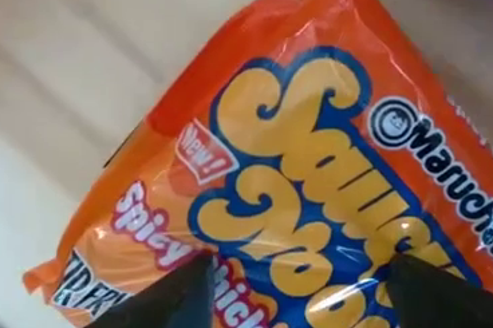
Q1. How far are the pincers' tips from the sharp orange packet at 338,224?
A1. 0.016 m from the fingertips.

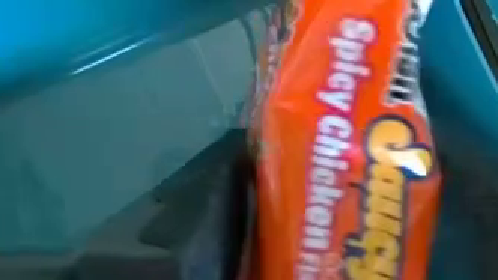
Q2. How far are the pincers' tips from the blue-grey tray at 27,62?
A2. 0.113 m from the fingertips.

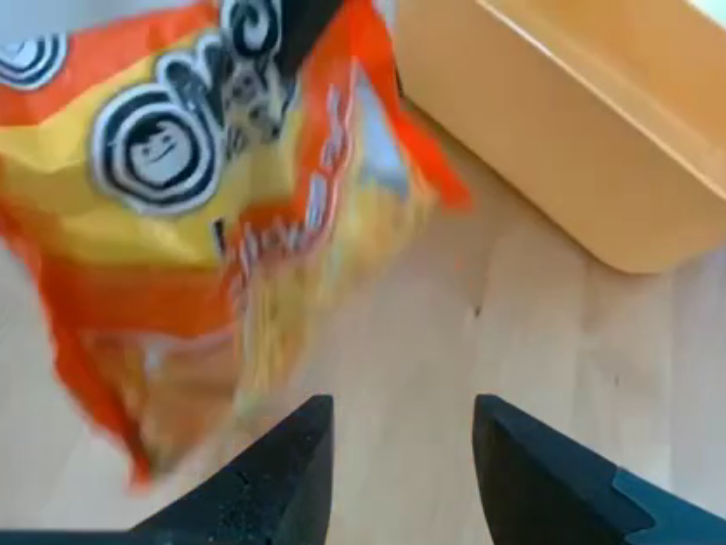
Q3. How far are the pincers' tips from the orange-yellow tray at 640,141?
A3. 0.160 m from the fingertips.

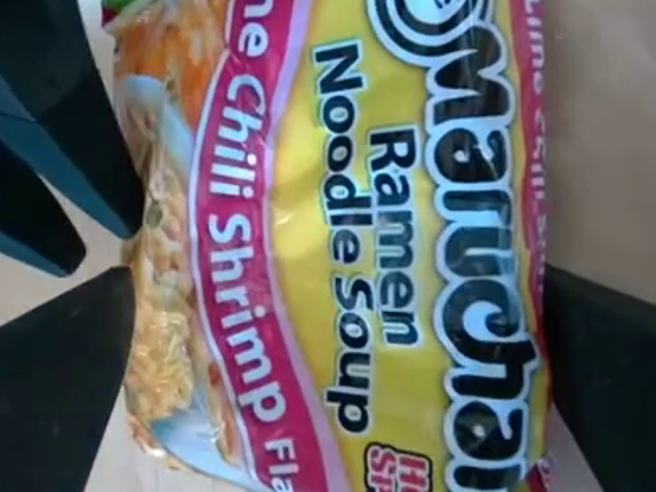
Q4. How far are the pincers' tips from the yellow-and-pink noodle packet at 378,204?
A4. 0.027 m from the fingertips.

